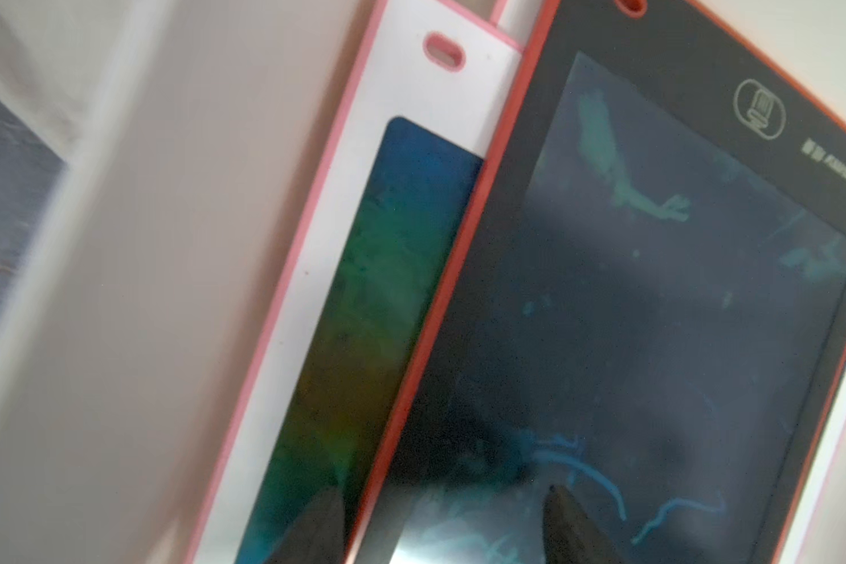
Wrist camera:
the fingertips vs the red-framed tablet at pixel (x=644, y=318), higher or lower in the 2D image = lower
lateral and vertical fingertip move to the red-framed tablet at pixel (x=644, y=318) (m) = 0.06 right, 0.03 up
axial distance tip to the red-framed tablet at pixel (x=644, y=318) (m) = 0.03
